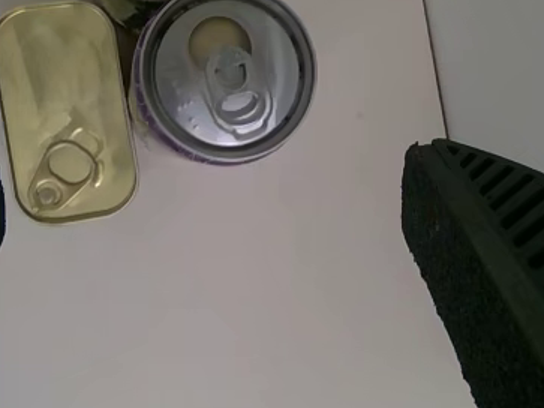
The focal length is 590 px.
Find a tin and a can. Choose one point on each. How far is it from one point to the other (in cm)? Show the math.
Tin: pixel (53, 50), depth ~ 26.7 cm
Can: pixel (225, 68), depth ~ 17.9 cm
Gap across the image ~ 8.3 cm
Depth gap = 26.7 - 17.9 = 8.8 cm
Straight-line distance = sqrt(gap across the image**2 + depth gap**2) = sqrt(8.3**2 + 8.8**2) = 12.1 cm
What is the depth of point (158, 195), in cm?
32.1
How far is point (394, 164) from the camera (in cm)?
35.1
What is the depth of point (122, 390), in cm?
31.3
